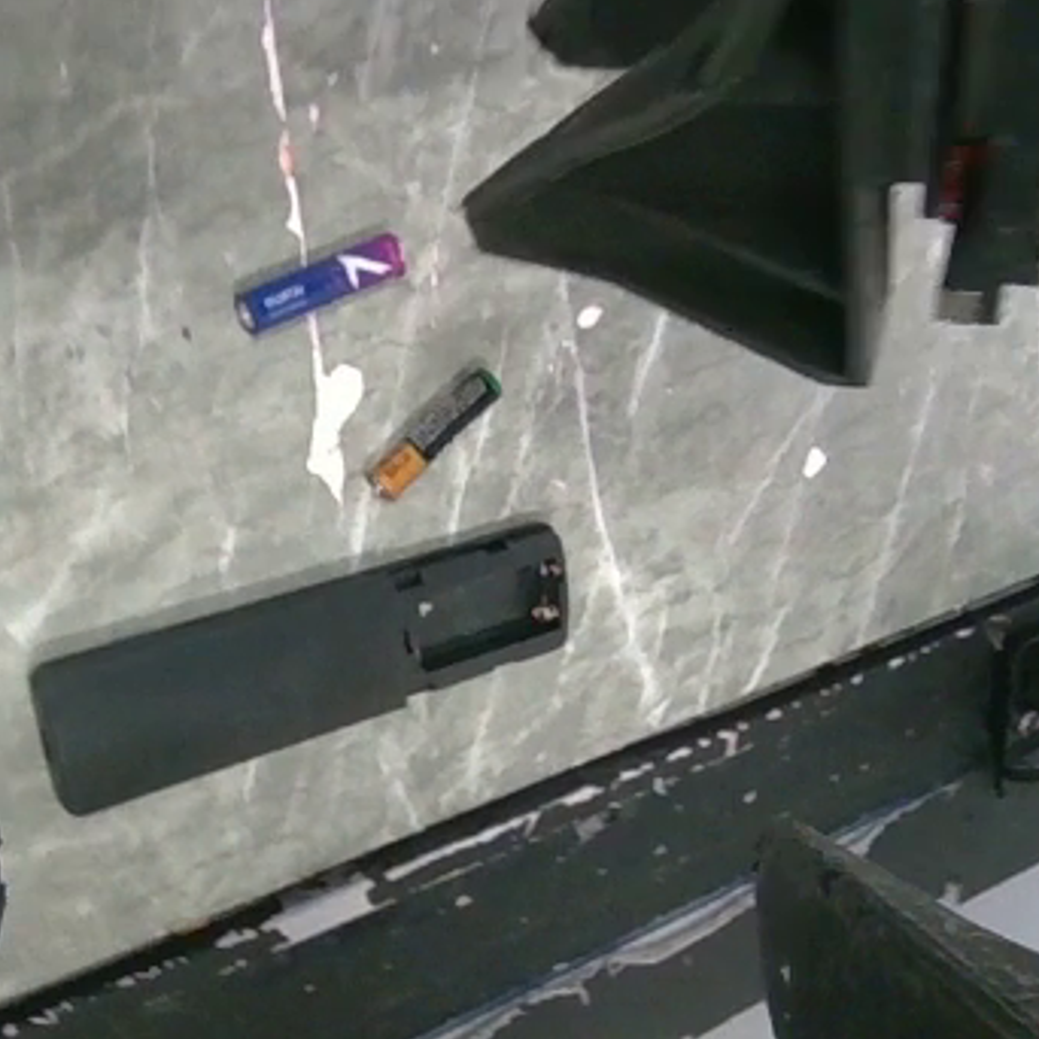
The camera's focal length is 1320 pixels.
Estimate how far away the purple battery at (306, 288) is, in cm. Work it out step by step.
True size ≈ 4.2 cm
Edge pixels: (241, 315), (399, 251)
Size in the image = √((399 - 241)² + (315 - 251)²) = 170 px
Distance from the camera = focal length · true size / size in the image = 1320 · 4.2 / 170 = 32.6 cm
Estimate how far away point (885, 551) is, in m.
0.456
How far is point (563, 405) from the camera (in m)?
0.366
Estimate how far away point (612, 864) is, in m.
0.429
